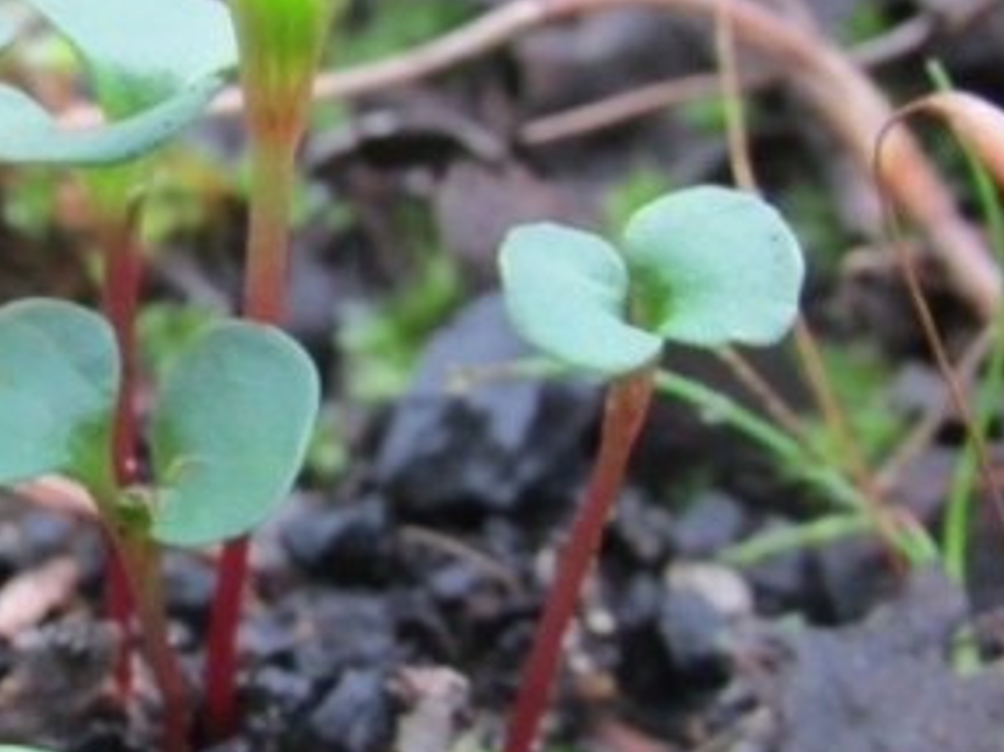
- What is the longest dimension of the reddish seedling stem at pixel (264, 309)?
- around 21 mm
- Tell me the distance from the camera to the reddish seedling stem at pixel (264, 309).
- around 101 mm
